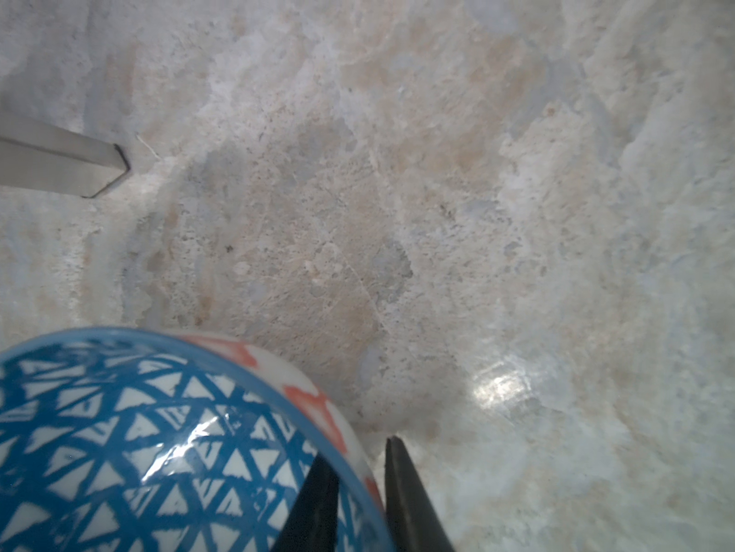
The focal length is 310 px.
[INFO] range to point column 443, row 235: 10.4 centimetres.
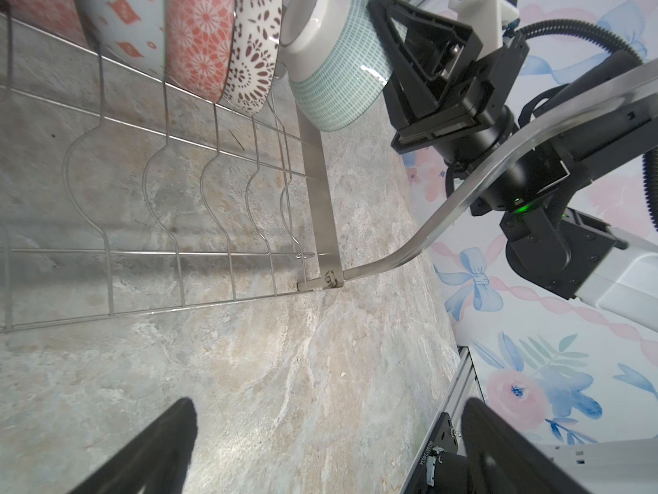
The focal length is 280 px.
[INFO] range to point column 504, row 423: 7.8 centimetres.
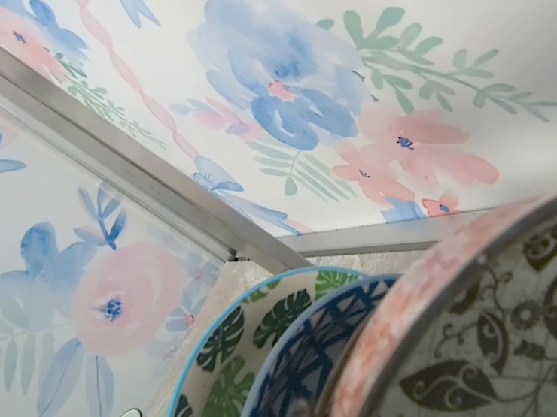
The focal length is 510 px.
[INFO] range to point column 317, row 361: 16.8 centimetres.
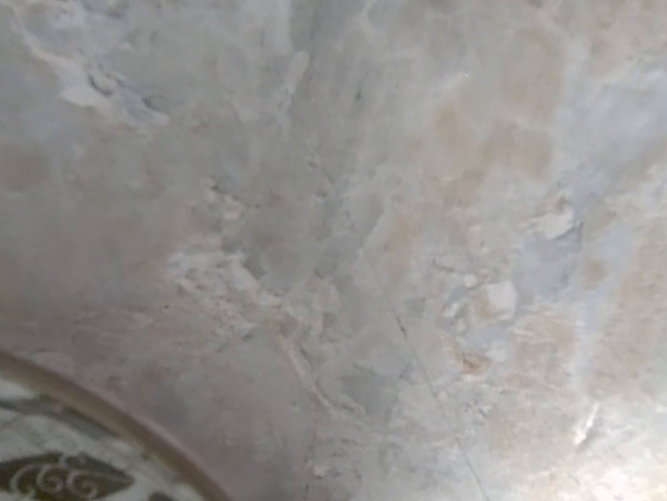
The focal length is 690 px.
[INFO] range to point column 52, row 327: 12.2 centimetres.
